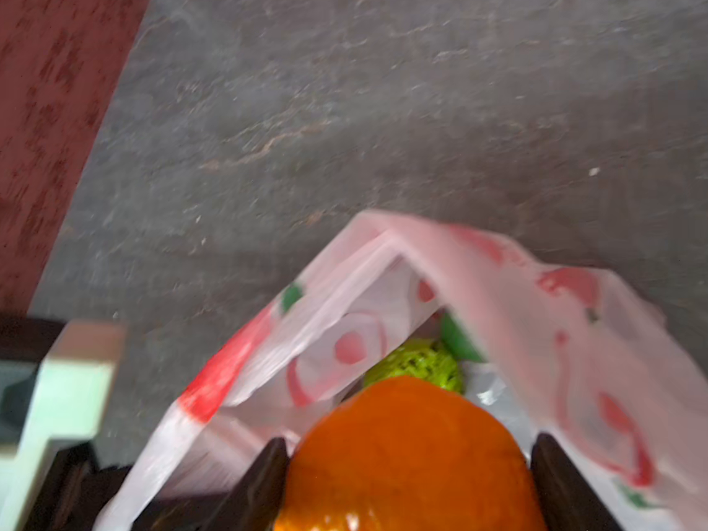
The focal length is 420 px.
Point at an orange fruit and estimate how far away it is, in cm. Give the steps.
Pixel: (410, 495)
Edge pixels: (285, 491), (534, 491)
Apparent span = 534 - 285 = 249 px
True span ~ 4.5 cm
Distance = focal length * true span / apparent span = 420 * 4.5 / 249 = 7.6 cm
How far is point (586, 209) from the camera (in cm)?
35.2
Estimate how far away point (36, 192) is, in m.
0.593
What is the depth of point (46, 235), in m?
0.610
